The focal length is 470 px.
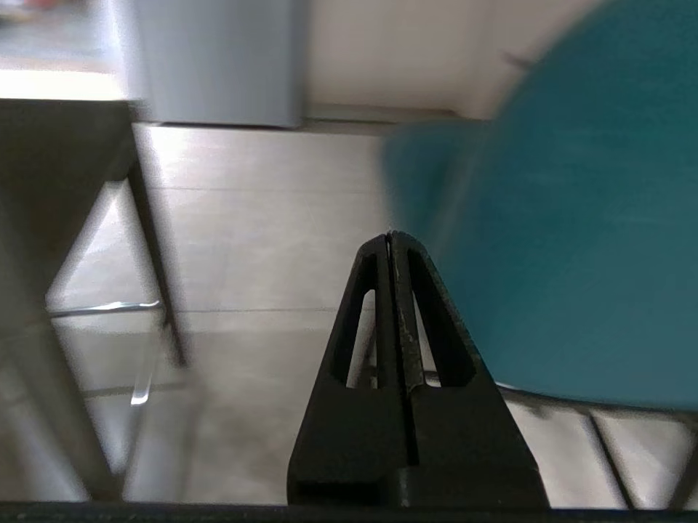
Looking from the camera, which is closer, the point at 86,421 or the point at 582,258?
the point at 582,258

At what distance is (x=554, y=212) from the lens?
234 mm

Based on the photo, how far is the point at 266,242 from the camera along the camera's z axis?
54.84 inches

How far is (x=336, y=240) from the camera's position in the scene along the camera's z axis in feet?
4.71

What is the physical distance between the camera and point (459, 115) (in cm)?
209.2

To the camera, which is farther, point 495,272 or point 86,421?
point 86,421

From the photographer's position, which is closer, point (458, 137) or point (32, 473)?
point (458, 137)

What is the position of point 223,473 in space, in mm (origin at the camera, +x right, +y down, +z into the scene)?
(-225, 382, 837)

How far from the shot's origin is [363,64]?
2.03 metres

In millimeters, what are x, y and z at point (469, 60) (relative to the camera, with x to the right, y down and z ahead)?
(512, -854, 1982)

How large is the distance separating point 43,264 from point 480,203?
34.2cm

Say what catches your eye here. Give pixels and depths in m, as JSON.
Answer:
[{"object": "teal seat", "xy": [611, 240], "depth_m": 0.235}]

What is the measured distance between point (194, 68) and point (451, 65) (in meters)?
1.09

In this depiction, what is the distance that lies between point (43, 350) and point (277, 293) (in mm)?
842

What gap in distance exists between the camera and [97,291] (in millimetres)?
1180

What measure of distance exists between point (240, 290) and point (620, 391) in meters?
1.00

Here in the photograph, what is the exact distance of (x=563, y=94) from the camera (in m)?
0.20

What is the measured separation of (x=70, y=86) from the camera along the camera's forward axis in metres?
2.25
